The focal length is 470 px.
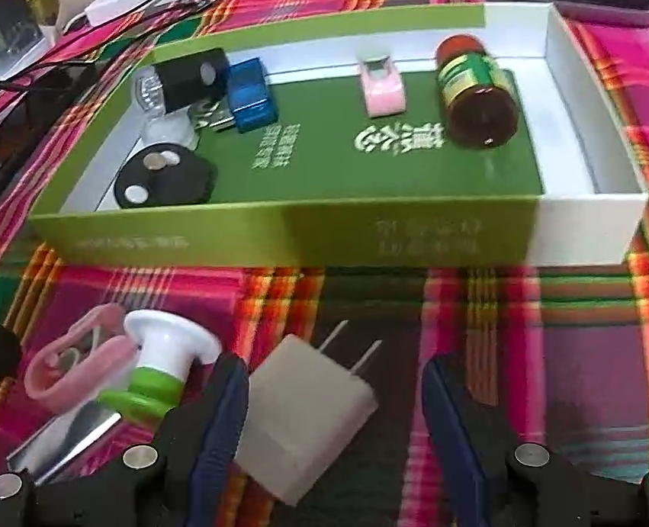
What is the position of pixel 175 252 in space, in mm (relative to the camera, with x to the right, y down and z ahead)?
(-58, -4, 177)

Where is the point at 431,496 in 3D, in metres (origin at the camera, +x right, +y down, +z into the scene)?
(0.029, 0.065, 0.117)

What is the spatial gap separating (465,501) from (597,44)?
0.890 ft

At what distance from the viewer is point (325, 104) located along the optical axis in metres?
0.233

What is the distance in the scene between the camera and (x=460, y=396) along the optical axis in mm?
97

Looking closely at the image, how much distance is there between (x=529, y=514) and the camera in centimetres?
6.6

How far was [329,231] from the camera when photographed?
0.152 metres

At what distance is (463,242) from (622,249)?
5.7 centimetres

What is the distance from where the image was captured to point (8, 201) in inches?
10.20

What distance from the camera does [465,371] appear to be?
13.7cm

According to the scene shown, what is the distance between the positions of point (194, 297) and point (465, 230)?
0.338 feet

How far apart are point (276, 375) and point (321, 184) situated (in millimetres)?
94

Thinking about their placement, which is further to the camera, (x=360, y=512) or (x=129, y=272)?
(x=129, y=272)

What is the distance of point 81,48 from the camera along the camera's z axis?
16.47 inches

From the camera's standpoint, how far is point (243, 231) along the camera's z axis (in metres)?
0.159

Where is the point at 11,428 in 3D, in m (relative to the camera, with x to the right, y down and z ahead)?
(-0.130, 0.070, 0.155)

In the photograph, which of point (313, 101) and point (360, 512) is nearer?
point (360, 512)

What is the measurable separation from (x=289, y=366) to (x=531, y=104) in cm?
16.9

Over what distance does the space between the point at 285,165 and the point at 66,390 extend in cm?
13.3

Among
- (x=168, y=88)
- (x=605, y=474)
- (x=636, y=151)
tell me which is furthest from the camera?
(x=168, y=88)

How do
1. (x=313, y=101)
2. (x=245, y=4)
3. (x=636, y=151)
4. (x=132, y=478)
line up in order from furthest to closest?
(x=245, y=4)
(x=313, y=101)
(x=636, y=151)
(x=132, y=478)

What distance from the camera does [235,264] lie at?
0.581ft

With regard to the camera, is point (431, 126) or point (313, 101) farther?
point (313, 101)
